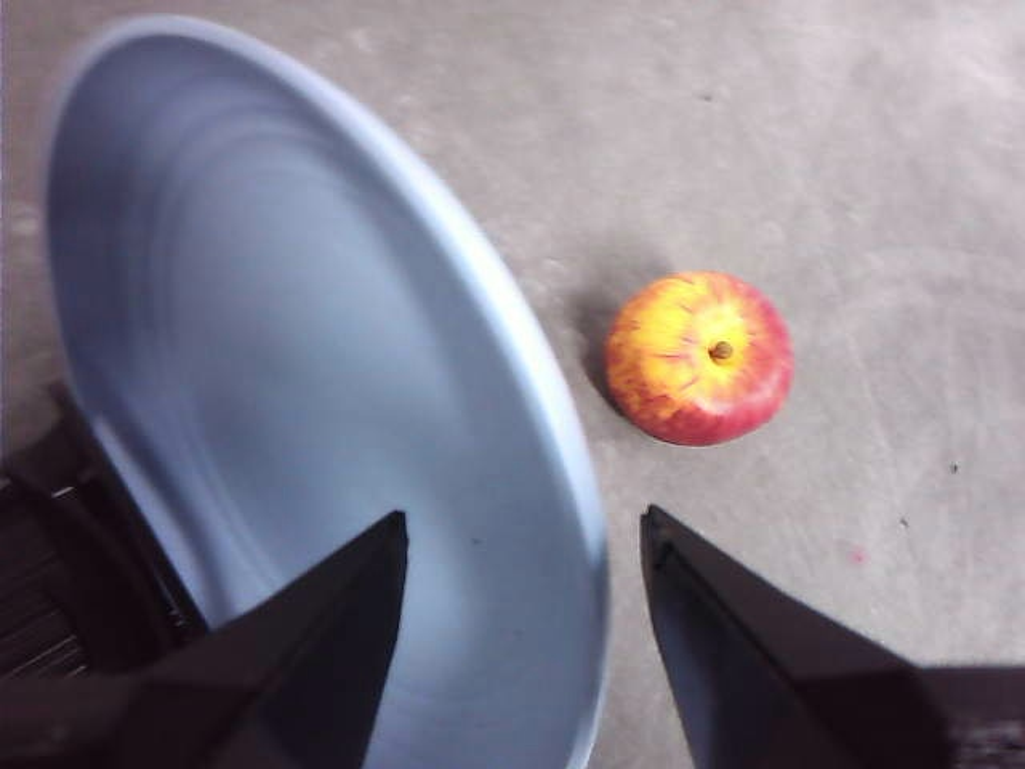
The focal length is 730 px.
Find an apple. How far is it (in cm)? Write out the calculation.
Position in the image: (699, 359)
Edges: (606, 358), (791, 358)
Size in pixels = 791 - 606 = 185 px
True size ≈ 7.6 cm
Distance from the camera = focal length × true size / size in pixels = 730 × 7.6 / 185 = 30.0 cm
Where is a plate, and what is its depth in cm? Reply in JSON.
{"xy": [308, 353], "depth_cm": 17.7}
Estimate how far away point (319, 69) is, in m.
0.34
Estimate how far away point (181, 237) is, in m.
0.18
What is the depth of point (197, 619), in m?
0.21
